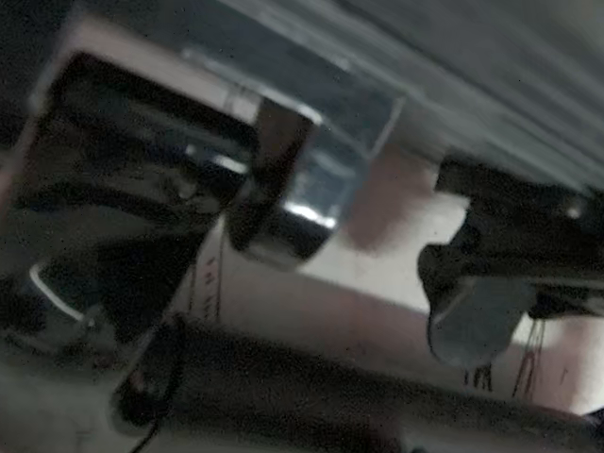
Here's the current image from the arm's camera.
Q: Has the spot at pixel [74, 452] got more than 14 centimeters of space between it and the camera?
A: nope
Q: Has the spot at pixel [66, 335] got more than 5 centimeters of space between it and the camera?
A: yep
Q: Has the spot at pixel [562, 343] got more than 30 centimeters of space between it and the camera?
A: nope
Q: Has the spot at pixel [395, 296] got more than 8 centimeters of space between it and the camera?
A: yep
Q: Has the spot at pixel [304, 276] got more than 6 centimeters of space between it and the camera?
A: yep
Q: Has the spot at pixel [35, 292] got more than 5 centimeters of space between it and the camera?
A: yep
